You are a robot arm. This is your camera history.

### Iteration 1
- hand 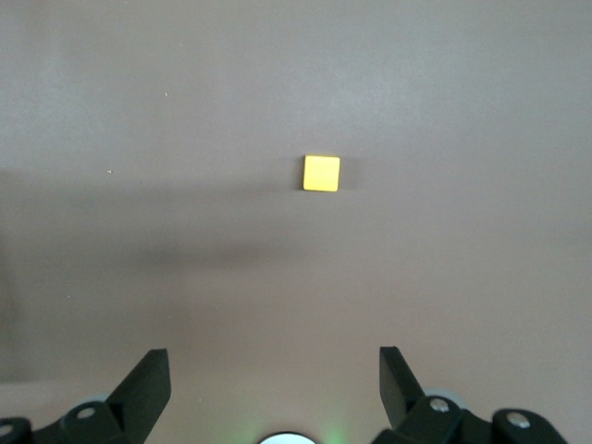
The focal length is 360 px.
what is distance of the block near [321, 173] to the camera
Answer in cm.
53.3 centimetres

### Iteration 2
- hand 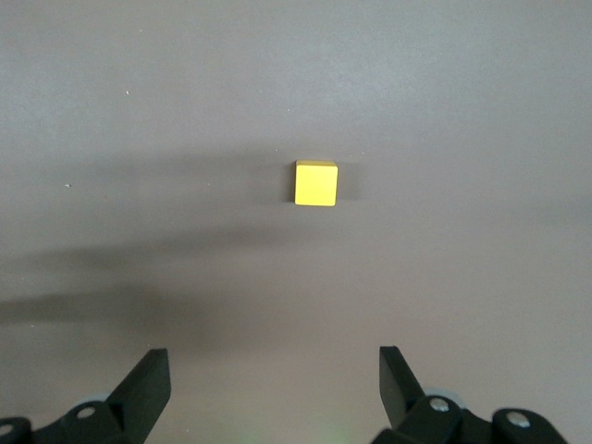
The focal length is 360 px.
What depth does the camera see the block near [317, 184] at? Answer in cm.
44.7 centimetres
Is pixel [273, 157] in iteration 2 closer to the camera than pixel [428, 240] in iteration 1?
yes
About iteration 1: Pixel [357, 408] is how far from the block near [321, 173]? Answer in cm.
45.7 centimetres

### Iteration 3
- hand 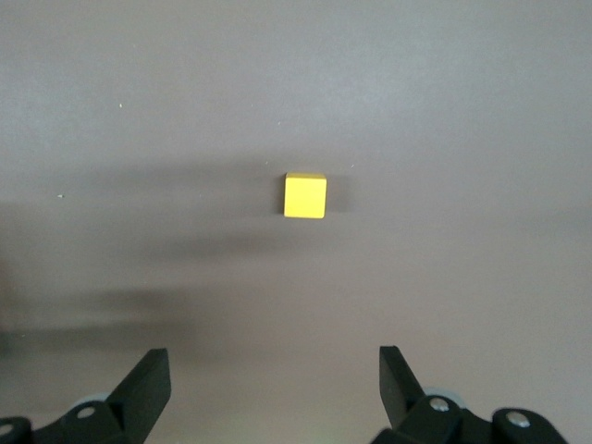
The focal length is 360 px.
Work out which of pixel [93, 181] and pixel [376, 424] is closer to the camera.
pixel [93, 181]

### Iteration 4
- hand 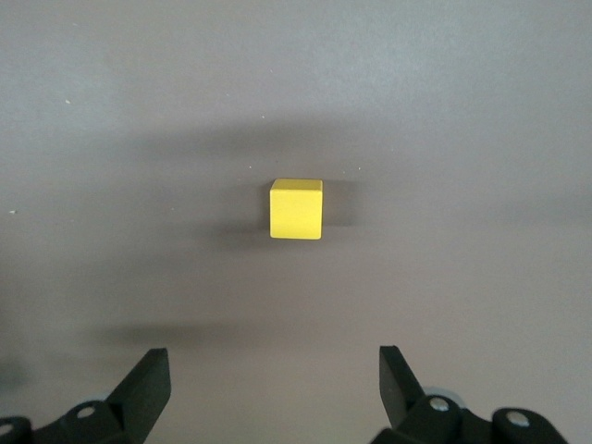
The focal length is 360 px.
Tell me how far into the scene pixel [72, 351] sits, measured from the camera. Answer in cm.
48.0 centimetres
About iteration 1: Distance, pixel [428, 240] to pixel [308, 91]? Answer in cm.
30.9 centimetres
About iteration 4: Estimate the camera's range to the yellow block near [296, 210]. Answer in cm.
35.2 centimetres
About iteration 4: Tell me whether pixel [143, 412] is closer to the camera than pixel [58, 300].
yes
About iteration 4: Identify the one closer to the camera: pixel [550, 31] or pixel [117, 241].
pixel [550, 31]
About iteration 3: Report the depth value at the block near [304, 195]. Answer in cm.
45.2 centimetres
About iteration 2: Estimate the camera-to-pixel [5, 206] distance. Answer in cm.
49.2 centimetres
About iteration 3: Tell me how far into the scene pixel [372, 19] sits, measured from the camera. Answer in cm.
43.2 centimetres
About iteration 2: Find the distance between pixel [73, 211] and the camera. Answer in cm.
49.5 centimetres
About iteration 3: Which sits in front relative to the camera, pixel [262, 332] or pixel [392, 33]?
pixel [392, 33]
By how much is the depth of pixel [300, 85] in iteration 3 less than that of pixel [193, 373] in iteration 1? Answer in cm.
20.6 centimetres
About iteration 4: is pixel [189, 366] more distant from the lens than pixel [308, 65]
yes
